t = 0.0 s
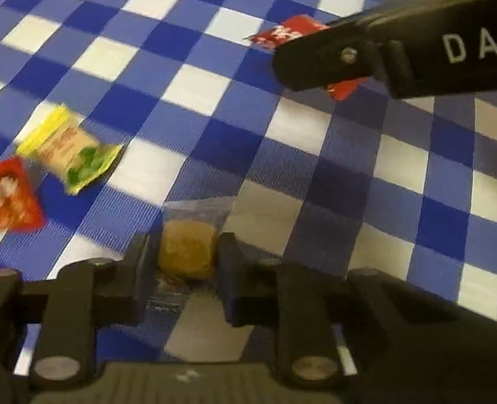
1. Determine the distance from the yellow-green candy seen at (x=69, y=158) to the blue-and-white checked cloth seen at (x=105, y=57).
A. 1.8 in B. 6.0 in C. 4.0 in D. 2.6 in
D
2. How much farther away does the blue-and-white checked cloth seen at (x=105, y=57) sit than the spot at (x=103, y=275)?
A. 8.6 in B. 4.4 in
B
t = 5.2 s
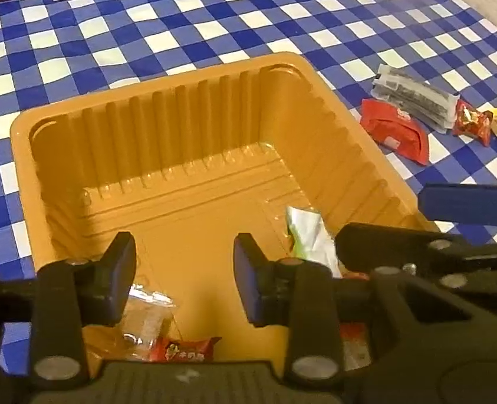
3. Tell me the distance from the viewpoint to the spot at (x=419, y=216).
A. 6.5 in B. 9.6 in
B
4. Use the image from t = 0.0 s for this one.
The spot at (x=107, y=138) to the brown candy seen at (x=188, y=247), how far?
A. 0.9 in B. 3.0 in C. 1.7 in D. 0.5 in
B
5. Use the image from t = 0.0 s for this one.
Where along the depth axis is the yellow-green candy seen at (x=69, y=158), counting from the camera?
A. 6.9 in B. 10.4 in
A
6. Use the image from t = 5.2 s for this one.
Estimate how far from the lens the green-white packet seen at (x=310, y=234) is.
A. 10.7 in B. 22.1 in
A
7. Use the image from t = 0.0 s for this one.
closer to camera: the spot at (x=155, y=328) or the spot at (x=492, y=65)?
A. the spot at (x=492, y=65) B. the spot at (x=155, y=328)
A
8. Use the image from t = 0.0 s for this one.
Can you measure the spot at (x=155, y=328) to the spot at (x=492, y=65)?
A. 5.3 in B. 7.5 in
A
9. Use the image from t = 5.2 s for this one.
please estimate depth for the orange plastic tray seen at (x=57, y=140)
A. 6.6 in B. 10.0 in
B
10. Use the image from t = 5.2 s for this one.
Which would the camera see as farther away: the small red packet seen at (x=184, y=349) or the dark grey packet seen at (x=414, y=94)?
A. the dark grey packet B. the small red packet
A
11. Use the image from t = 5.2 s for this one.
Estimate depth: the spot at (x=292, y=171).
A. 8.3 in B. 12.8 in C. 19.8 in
B
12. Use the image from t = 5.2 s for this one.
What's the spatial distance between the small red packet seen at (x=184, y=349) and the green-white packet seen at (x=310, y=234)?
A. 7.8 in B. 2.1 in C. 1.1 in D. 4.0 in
D
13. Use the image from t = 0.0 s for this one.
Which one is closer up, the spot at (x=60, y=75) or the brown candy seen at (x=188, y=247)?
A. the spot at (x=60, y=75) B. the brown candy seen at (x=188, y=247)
B
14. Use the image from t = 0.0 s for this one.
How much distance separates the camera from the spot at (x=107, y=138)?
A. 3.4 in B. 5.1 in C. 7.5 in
C
